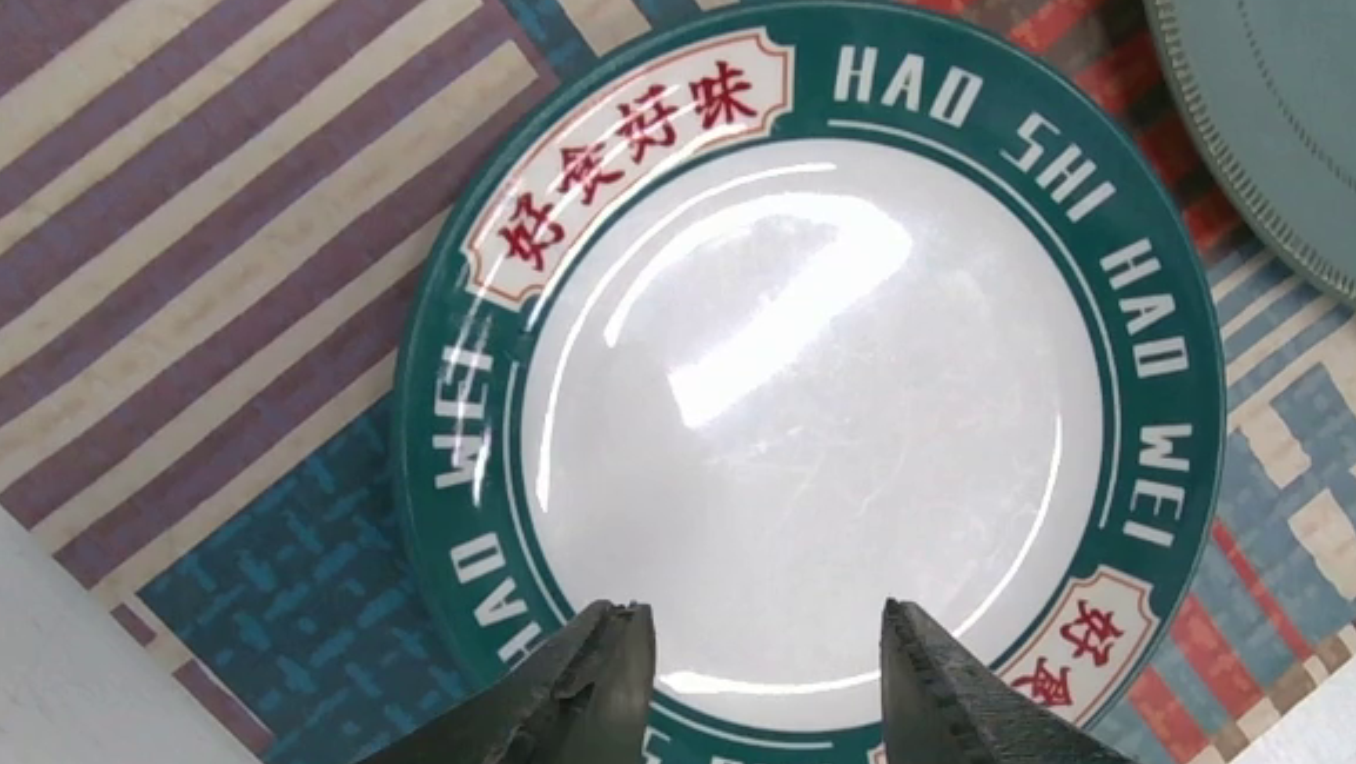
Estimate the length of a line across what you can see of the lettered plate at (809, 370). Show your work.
True size ≈ 19.7 cm
Edge pixels: (500, 155), (1131, 675)
Apparent size = √((1131 − 500)² + (675 − 155)²) = 818 px
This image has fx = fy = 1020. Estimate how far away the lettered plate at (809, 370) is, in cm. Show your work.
Distance = focal length × true size / apparent size = 1020 × 19.7 / 818 = 24.6 cm
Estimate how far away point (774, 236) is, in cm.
24.5
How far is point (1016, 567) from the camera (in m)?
0.270
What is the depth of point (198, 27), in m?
0.221
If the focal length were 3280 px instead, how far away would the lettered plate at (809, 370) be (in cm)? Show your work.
Distance = focal length × true size / apparent size = 3280 × 19.7 / 818 = 79.0 cm
